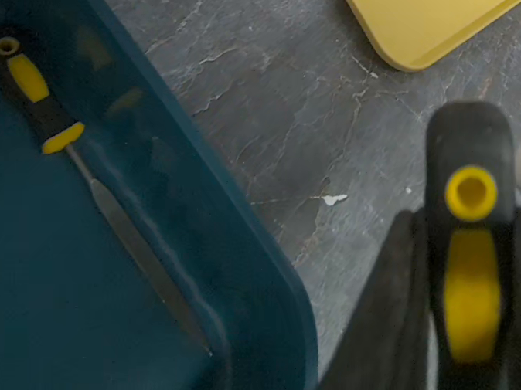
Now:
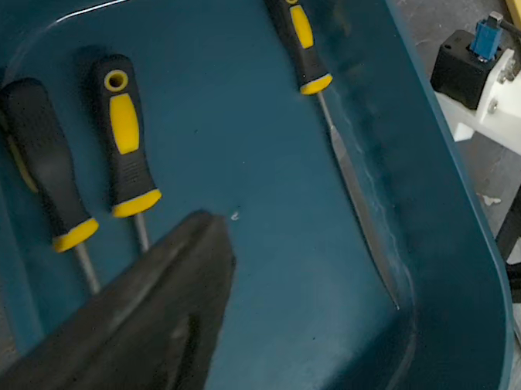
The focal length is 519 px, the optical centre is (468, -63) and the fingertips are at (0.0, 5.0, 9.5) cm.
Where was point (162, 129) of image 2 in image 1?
out of view
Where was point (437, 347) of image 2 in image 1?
[254, 389]
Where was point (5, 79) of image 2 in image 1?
out of view
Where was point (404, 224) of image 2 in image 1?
[203, 262]
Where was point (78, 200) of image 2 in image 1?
out of view
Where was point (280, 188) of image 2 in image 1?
[22, 270]
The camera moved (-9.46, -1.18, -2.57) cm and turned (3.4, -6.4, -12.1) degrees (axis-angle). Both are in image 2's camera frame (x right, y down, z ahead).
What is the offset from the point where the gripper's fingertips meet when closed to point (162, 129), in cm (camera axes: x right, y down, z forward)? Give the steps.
Same point in image 1: out of view, so can't triangulate
Estimated depth ≈ 23.5 cm
Right of the camera ≈ -13.9 cm
Down from the camera ≈ 8.1 cm
Offset = (right, down, depth) - fingertips = (-13.9, 8.1, 23.5) - (0.0, 5.0, 9.5) = (-13.9, 3.1, 14.0) cm
Would the fingertips close on that exact spot? no
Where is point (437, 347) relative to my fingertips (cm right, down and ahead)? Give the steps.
Same point in image 1: (254, 389)
Lens distortion: small
Without the rotation = (254, 389) rotated by (-3.4, 6.4, 12.1) degrees = (218, 371)
Shift in x = 218 - 437 = -219 px
Pixels from centre = 218 - 468 = -250 px
Depth = (focal length × move right - pixels from centre × move ahead) / shift = (519 × (-9.46) - (-250) × (-2.57)) / (-219) = (-4909.74 - 642.5) / (-219) = -5552.24 / (-219) = 25.4 cm
Right of the camera ≈ -1.5 cm
Down from the camera ≈ 18.9 cm
Offset = (right, down, depth) - fingertips = (-1.5, 18.9, 25.4) - (0.0, 5.0, 9.5) = (-1.5, 13.9, 15.9) cm
Would the fingertips close on that exact spot? no
